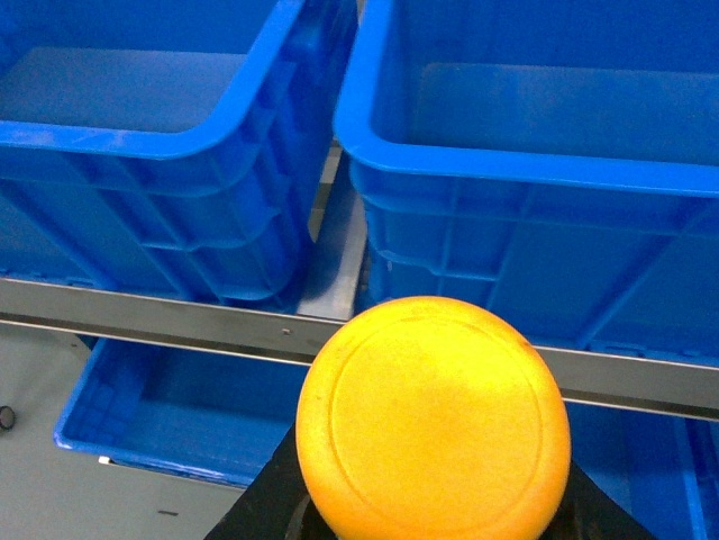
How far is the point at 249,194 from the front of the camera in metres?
0.224

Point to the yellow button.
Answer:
[433, 420]

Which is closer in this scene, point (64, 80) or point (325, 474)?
point (325, 474)

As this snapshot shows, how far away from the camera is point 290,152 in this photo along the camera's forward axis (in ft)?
0.840

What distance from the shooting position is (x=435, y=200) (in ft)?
0.591

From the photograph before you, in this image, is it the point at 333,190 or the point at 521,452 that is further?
the point at 333,190

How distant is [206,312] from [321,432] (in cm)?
26.5

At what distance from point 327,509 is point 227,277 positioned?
0.233 m

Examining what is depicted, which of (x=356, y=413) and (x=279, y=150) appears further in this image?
(x=279, y=150)

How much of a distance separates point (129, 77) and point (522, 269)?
48.6 cm

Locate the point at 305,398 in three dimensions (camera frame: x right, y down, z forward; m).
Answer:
(-0.009, 0.018, 0.067)

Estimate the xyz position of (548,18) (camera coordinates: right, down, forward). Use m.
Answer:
(0.171, -0.248, 0.419)

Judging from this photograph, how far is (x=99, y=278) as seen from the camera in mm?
299

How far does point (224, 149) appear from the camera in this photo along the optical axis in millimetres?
190

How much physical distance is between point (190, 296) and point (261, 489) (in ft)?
0.842

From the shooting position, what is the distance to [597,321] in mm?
240

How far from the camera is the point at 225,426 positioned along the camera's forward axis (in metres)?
0.783

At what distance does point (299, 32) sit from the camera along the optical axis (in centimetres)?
24.0
